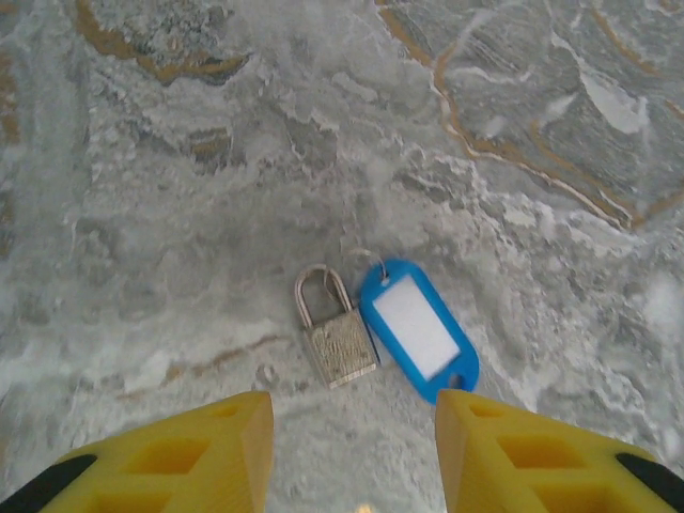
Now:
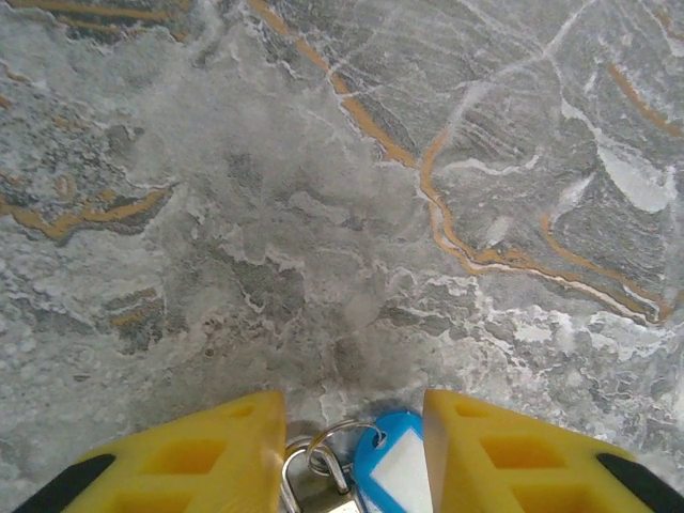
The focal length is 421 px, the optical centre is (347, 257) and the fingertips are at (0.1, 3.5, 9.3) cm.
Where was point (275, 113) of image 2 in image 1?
[329, 12]
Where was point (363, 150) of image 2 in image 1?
[392, 48]
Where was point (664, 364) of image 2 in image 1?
[636, 268]
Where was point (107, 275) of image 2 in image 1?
[193, 112]
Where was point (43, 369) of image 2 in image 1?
[138, 175]
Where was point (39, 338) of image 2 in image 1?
[138, 152]
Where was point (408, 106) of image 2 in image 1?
[429, 20]
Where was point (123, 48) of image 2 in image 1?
out of view
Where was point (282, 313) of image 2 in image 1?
[318, 163]
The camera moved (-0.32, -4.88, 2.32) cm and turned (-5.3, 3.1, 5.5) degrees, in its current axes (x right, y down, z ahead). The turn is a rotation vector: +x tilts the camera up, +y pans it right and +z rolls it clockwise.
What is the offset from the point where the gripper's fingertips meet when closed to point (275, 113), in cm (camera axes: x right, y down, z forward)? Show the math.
Same point in image 1: (329, 12)
Lens distortion: small
Without the rotation = (329, 12) rotated by (5.3, -3.1, -5.5) degrees = (277, -41)
Disparity in y = -41 - 113 = -154 px
Pixels from centre = -41 - 257 = -298 px
Depth = (focal length * move down - pixels from centre * move ahead) / disparity = (421 * (-4.88) - (-298) * 2.32) / (-154) = (-2054.48 - (-691.36)) / (-154) = -1363.12 / (-154) = 8.9 cm
Right of the camera = (x - centre x) * depth / focal length = (275 - 347) * 8.9 / 421 = -1.5 cm
Down from the camera = (y - centre y) * depth / focal length = (113 - 257) * 8.9 / 421 = -3.0 cm
Offset = (right, down, depth) - fingertips = (-1.5, -3.0, 8.9) - (0.1, 3.5, 9.3) = (-1.6, -6.5, -0.4) cm
Between the fingers? no
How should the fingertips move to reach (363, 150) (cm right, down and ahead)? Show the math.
Same point in image 1: (392, 48)
Lens distortion: small
Without the rotation = (392, 48) rotated by (5.3, -3.1, -5.5) degrees = (348, -5)
Disparity in y = -5 - 150 = -155 px
Pixels from centre = -5 - 257 = -262 px
Depth = (focal length * move down - pixels from centre * move ahead) / disparity = (421 * (-4.88) - (-262) * 2.32) / (-155) = (-2054.48 - (-607.84)) / (-155) = -1446.64 / (-155) = 9.3 cm
Right of the camera = (x - centre x) * depth / focal length = (363 - 347) * 9.3 / 421 = 0.4 cm
Down from the camera = (y - centre y) * depth / focal length = (150 - 257) * 9.3 / 421 = -2.4 cm
Offset = (right, down, depth) - fingertips = (0.4, -2.4, 9.3) - (0.1, 3.5, 9.3) = (0.3, -5.9, 0.0) cm
Between the fingers? no
